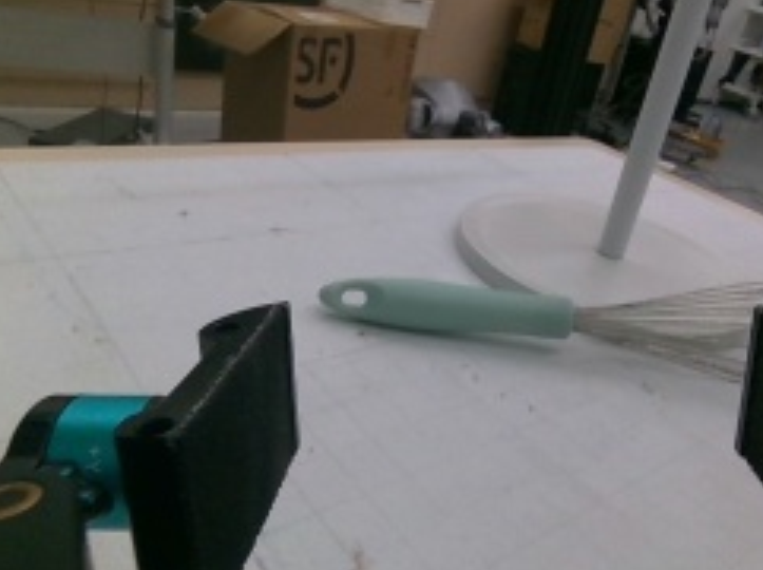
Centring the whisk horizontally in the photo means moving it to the left.
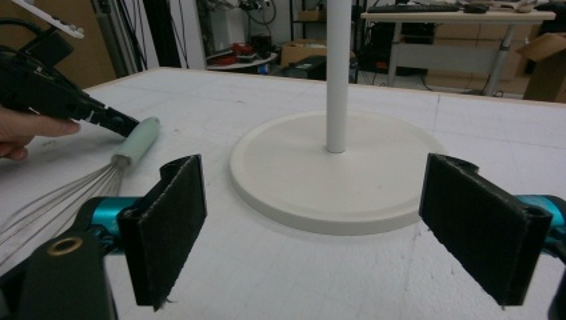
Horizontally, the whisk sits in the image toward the left.
